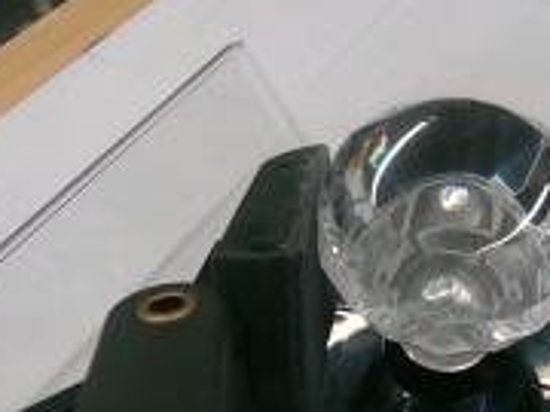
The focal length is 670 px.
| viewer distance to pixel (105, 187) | 0.205 m. |
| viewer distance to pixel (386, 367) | 0.105 m. |
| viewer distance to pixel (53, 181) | 0.354 m. |
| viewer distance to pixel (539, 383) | 0.098 m. |
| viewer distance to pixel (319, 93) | 0.355 m. |
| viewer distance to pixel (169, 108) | 0.216 m. |
